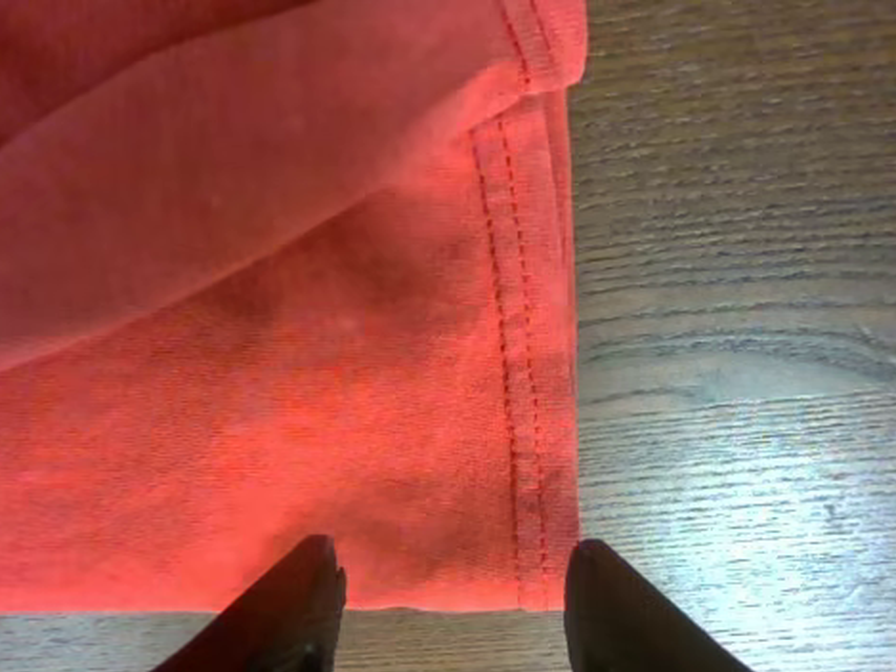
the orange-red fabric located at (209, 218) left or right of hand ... Left
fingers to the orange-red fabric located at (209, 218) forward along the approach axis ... 5.3 centimetres
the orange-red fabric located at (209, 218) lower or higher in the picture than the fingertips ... Higher
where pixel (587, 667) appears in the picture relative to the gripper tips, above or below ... Below
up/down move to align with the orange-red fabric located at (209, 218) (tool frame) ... 4.2 centimetres up
